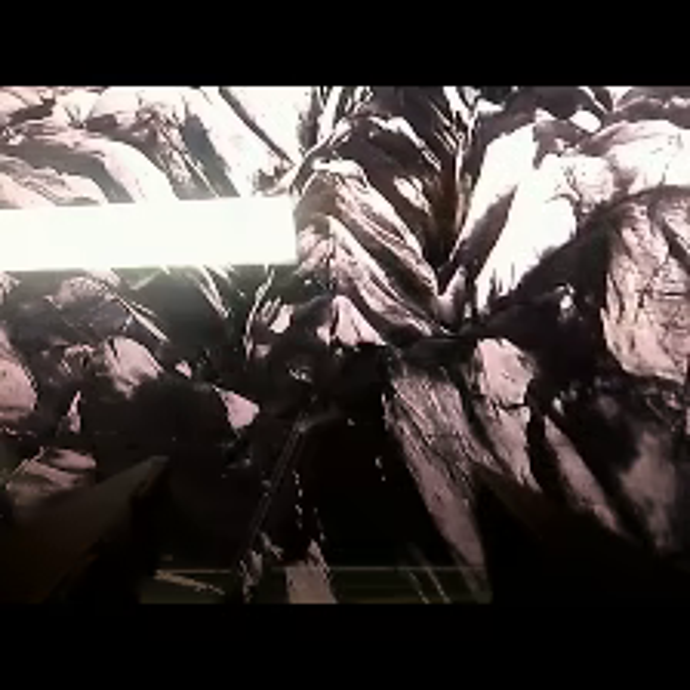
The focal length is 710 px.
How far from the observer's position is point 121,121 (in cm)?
31.2

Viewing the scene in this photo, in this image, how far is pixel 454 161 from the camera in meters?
0.29

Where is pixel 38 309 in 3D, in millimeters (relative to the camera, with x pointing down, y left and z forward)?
(-36, 133, 356)

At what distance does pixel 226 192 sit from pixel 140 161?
0.04 metres

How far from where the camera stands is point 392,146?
0.29 metres

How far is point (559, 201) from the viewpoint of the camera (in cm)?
29.2

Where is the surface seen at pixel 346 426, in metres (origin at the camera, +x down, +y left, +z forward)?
(0.022, -0.021, 0.352)

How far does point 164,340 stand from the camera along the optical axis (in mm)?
351

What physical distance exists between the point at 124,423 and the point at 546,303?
0.22 meters

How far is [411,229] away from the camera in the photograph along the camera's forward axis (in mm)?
308

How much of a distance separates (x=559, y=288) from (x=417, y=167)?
80 mm

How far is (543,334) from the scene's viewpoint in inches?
12.42

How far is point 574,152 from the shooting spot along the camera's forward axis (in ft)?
0.93

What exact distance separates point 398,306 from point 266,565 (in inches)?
6.58

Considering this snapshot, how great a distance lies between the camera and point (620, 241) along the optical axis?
294 mm

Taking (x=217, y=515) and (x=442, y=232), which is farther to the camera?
(x=217, y=515)

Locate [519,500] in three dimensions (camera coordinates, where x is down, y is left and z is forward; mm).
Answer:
(23, -42, 140)

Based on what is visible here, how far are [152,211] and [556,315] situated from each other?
0.613 feet

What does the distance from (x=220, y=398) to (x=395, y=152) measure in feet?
0.48
